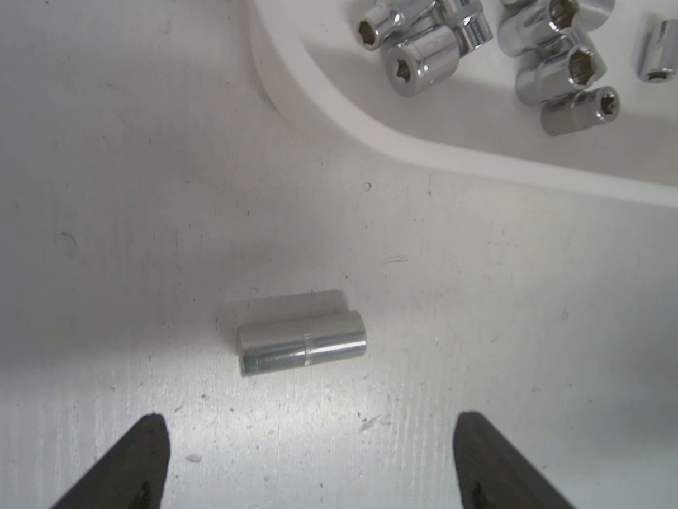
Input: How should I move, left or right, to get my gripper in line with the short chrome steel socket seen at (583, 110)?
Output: right
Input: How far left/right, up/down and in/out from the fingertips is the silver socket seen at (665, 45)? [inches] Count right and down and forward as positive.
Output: 7.6, -2.8, 5.6
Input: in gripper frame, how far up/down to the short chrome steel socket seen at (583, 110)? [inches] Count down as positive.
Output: -1.9
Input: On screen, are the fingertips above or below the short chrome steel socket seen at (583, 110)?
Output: below
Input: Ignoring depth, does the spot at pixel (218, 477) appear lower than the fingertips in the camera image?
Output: yes
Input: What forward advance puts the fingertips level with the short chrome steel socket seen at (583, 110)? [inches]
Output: 4.0
